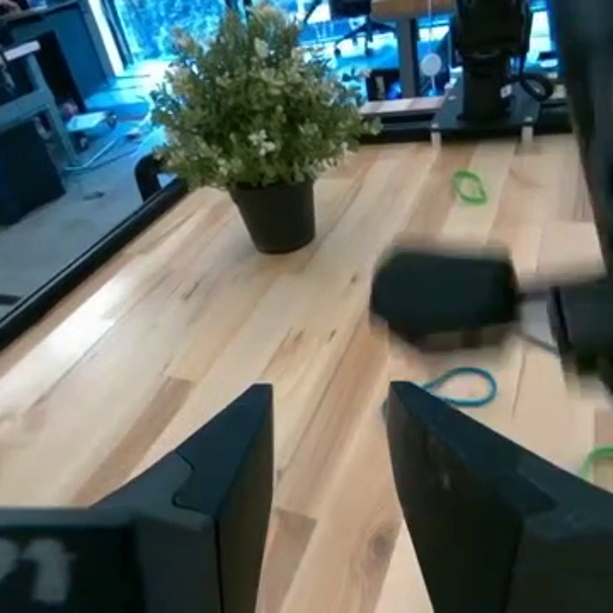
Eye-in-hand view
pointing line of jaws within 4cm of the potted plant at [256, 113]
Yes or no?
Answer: no
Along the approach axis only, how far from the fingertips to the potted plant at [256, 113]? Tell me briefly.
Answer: Approx. 37.8cm.
